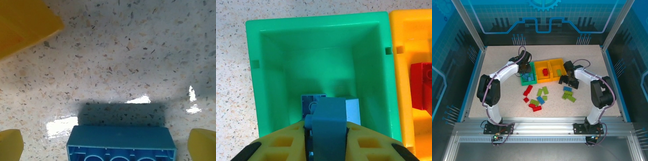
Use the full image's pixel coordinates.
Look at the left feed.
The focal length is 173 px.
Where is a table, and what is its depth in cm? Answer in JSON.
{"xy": [136, 32], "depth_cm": 9.9}
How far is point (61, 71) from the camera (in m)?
0.11
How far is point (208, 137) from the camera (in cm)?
7.7
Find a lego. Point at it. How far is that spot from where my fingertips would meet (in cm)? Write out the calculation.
Where the fingertips would meet: at (104, 137), depth: about 9.3 cm
Lego: at (121, 146), depth: about 10.1 cm
Ahead = object depth - fingertip depth = 10.1 - 9.3 = 0.8 cm
Right of the fingertips: about 1.0 cm
Down from the fingertips: about 0.8 cm
Distance = sqrt(ahead^2 + right^2 + down^2) = sqrt(0.8^2 + 1.0^2 + 0.8^2) = 1.5 cm
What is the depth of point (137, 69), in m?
0.11
